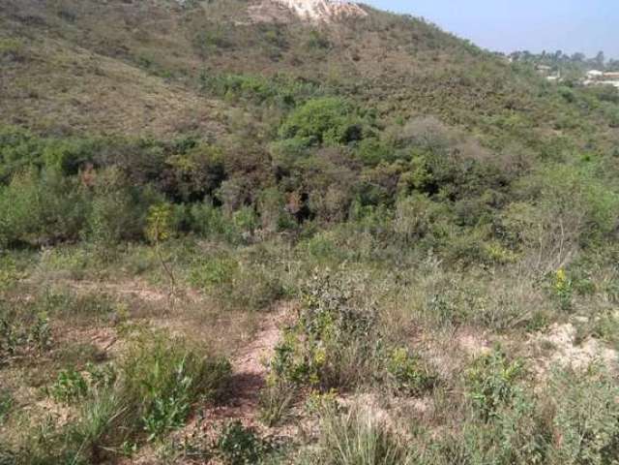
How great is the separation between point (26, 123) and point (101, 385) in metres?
19.8

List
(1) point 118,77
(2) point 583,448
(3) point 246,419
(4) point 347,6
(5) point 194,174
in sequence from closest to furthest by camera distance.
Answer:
(2) point 583,448
(3) point 246,419
(5) point 194,174
(1) point 118,77
(4) point 347,6

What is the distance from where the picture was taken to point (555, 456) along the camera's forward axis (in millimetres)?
1907

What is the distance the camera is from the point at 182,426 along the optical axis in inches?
81.0

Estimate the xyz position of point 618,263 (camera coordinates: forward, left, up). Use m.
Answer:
(5.67, -3.83, -0.39)

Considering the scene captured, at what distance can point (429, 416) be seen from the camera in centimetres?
229

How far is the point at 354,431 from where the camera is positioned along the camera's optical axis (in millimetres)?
1990

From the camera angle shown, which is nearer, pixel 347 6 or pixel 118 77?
pixel 118 77

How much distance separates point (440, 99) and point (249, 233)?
32.0m

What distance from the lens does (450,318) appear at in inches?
135

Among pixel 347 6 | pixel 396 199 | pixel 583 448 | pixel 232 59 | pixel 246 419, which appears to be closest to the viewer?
pixel 583 448

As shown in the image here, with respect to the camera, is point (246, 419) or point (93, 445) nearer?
point (93, 445)

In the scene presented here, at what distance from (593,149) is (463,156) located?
15.4m

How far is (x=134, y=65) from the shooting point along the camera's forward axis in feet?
102

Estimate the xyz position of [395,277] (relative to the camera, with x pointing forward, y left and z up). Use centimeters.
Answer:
(478, -89, -47)

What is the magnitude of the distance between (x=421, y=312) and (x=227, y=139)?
62.2ft

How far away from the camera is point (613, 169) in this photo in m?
27.1

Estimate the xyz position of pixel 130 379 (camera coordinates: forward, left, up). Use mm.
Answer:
(2291, 898, -734)

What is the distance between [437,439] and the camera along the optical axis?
6.72 feet

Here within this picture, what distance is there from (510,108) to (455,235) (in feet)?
103

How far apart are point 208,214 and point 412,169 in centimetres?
1059

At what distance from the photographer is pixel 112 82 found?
80.0 ft

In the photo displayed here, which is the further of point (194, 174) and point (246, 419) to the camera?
point (194, 174)
